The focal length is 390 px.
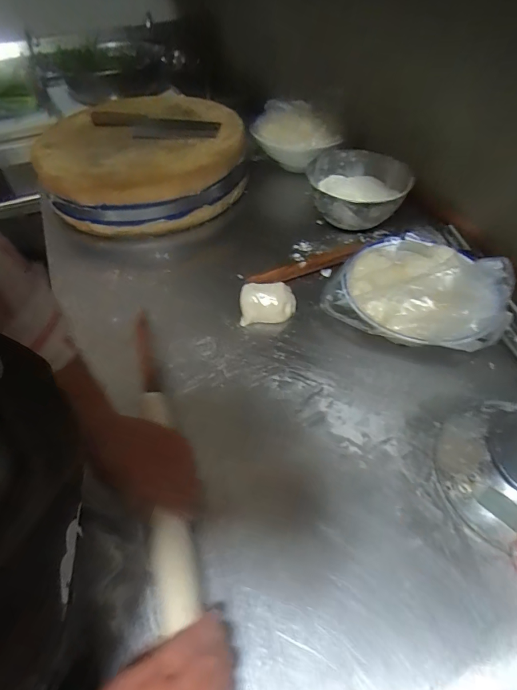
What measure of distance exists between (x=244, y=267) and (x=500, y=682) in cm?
66.3

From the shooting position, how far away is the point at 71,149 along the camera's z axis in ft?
2.821

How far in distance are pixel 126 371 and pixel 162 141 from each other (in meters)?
0.504

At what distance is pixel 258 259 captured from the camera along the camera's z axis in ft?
2.561

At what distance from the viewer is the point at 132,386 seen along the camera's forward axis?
653mm

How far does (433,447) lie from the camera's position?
501mm

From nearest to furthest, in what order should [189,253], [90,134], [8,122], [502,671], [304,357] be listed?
1. [502,671]
2. [304,357]
3. [189,253]
4. [90,134]
5. [8,122]

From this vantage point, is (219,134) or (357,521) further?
(219,134)

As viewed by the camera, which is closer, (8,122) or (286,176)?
(286,176)

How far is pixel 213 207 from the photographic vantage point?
845mm

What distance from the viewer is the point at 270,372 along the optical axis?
596 mm

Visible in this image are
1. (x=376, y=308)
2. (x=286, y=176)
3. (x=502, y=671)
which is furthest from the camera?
(x=286, y=176)

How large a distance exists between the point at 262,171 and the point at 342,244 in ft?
1.270

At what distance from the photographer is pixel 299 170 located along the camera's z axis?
36.40 inches

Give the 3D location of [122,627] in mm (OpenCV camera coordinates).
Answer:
(-137, 285, 397)

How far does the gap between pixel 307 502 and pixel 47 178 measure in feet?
2.598

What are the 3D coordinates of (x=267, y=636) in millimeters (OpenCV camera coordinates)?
(9, 288, 389)

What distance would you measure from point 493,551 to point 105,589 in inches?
16.67

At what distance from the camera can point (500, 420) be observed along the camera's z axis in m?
0.476

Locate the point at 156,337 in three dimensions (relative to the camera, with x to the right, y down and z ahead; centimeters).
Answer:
(-16.5, -1.3, 63.8)

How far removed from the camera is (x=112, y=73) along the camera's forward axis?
113.6cm

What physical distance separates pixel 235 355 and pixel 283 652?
1.216 feet

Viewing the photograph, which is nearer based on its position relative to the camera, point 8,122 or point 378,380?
point 378,380
